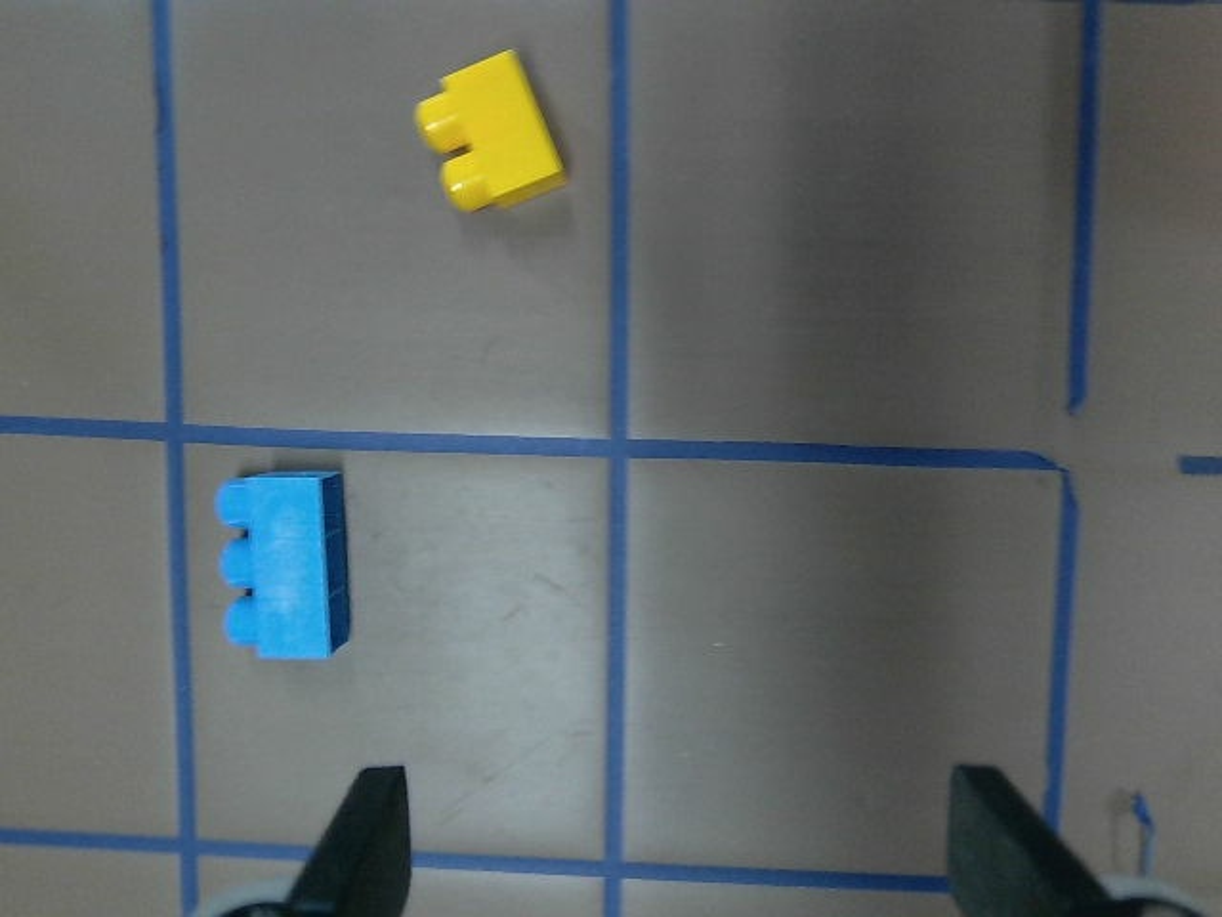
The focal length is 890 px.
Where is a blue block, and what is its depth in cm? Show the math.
Location: (291, 558)
Opposite edges: (278, 472), (287, 657)
Span in pixels = sqrt((287 - 278)**2 + (657 - 472)**2) = 185 px
True span ~ 9.6 cm
Distance = focal length * true span / span in pixels = 890 * 9.6 / 185 = 46.2 cm
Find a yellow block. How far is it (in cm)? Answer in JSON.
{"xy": [485, 113], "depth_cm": 42.8}
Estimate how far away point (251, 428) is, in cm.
47.8
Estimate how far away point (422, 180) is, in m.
0.463
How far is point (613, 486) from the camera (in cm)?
47.6
